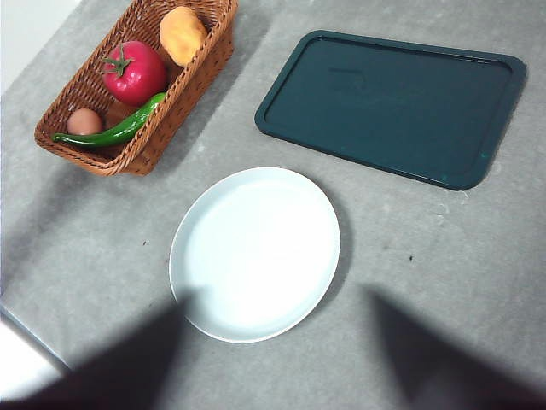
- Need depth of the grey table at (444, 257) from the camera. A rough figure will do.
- roughly 35 cm
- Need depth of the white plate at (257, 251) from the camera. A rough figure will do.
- roughly 41 cm
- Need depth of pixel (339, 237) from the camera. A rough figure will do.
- roughly 37 cm
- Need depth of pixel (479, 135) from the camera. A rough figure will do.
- roughly 38 cm
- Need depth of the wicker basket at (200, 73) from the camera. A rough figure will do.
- roughly 51 cm
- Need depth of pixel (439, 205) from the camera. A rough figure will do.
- roughly 37 cm
